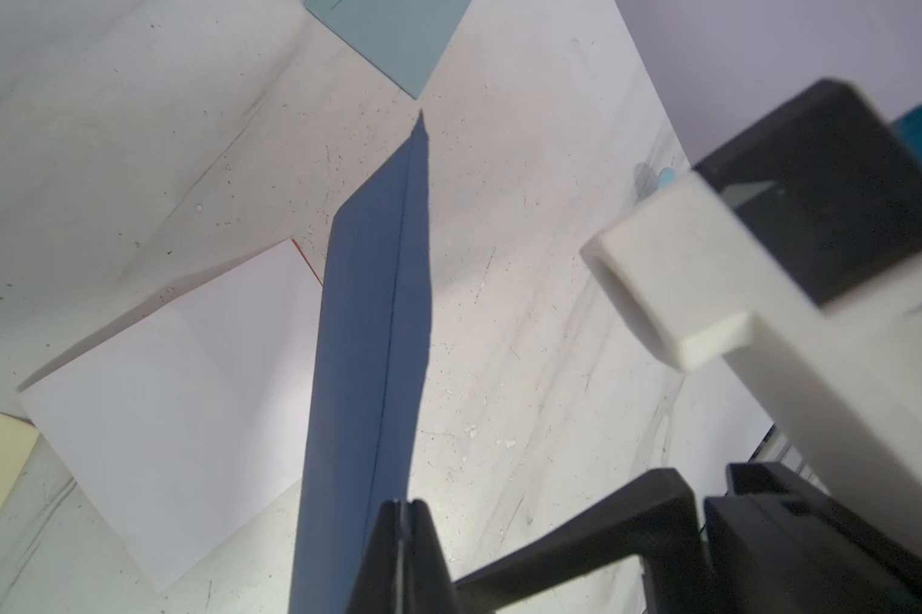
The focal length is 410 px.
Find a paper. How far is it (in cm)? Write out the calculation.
Location: (172, 418)
Opposite edges: (150, 315), (279, 493)
Span in pixels = √((279 − 150)² + (493 − 315)²) = 220 px
Real span ≈ 12.9 cm
Depth = focal length × real span / span in pixels = 410 × 12.9 / 220 = 24.0 cm
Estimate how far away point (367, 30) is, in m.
0.344
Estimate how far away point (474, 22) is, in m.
0.399
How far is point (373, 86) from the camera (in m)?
0.338
